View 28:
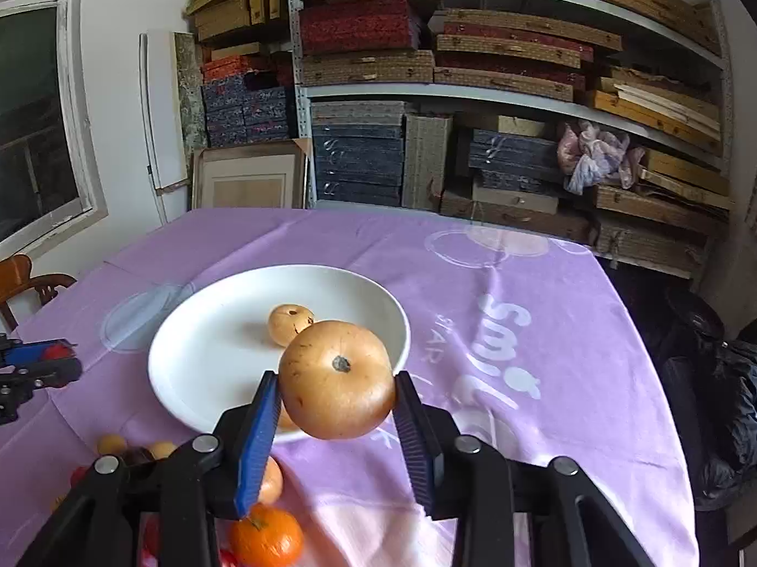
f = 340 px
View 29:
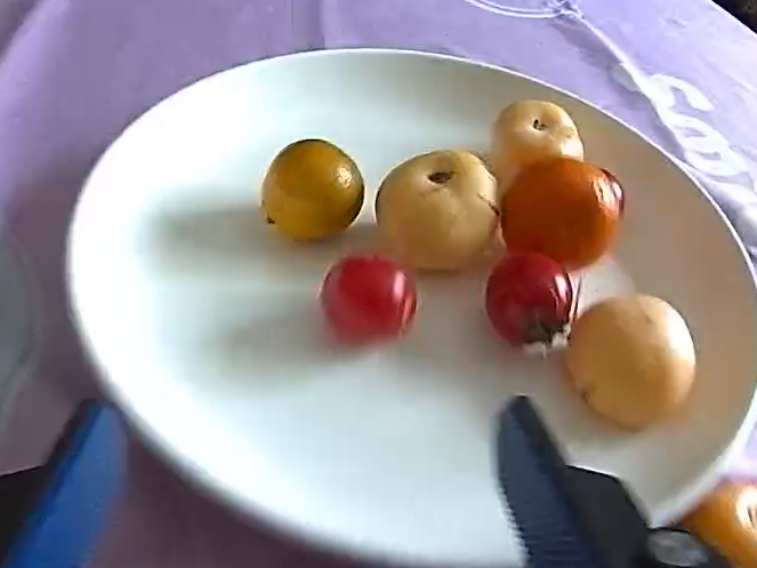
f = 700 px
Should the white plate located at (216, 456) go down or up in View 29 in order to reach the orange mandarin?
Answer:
up
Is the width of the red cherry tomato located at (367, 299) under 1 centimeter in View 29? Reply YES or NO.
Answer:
NO.
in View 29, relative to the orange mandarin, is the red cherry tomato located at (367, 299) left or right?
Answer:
left
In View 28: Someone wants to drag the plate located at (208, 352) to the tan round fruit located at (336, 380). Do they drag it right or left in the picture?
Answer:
right
